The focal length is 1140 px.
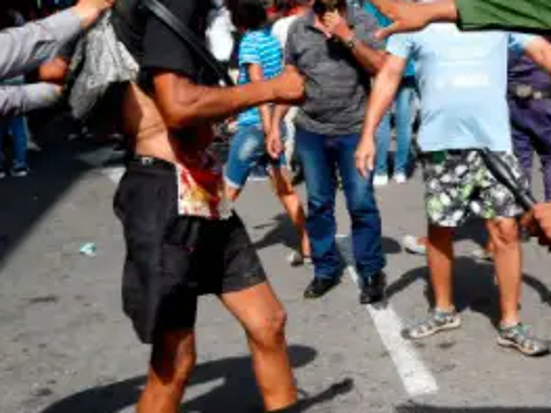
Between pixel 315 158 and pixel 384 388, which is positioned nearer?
pixel 384 388

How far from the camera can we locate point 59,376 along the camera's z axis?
214 inches

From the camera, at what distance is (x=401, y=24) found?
133 inches

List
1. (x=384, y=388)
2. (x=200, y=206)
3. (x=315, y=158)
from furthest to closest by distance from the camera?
1. (x=315, y=158)
2. (x=384, y=388)
3. (x=200, y=206)

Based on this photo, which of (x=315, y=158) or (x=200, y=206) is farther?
(x=315, y=158)

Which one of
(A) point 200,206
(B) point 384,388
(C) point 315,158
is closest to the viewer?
(A) point 200,206

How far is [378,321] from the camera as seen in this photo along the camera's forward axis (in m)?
6.25

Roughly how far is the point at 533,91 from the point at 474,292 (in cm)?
125

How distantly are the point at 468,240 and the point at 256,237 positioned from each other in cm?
161

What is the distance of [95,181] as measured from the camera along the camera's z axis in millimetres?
11992

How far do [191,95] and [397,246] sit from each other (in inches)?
203

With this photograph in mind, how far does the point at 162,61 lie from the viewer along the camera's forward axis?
326 cm

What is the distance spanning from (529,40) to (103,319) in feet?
9.10

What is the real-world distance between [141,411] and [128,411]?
4.32 feet

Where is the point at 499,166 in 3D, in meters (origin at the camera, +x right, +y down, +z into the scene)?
(0.61, -0.11, 3.15)

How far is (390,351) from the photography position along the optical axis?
5.70 meters

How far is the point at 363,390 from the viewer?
5114 millimetres

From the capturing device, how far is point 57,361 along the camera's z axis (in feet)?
18.6

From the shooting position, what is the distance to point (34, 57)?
2.99 meters

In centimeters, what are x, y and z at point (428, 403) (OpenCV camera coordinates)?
(65, 84, 493)

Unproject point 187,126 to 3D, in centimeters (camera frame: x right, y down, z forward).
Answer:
(-26, -23, 333)

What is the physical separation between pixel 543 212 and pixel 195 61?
3.55 feet
